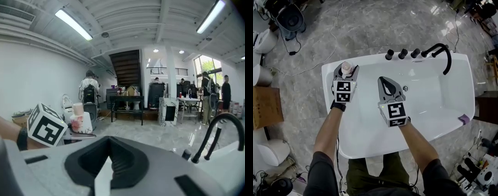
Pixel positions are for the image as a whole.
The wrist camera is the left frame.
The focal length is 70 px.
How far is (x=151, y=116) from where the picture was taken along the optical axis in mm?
2333

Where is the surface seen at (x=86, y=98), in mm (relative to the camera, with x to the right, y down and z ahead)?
(-836, 8, 1473)

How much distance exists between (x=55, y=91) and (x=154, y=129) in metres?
3.23

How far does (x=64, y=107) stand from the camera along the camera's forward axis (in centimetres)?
182.8

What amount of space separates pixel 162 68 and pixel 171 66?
657.1 cm

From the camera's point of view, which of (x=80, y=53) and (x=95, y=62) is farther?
(x=95, y=62)

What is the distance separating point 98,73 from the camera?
14.256 ft

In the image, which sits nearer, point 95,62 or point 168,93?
point 168,93

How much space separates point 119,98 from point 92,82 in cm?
88.5

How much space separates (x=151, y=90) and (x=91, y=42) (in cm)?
278.9

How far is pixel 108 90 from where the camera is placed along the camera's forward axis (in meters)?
2.71

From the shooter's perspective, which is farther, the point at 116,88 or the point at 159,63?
the point at 159,63

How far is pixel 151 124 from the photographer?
1993 mm

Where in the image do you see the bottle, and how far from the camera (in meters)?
[77, 119], 0.176 meters

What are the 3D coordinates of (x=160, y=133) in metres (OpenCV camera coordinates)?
(0.954, 0.843, 1.500)

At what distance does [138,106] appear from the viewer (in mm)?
2644

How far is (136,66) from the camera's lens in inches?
132.04

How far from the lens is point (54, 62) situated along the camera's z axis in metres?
1.54
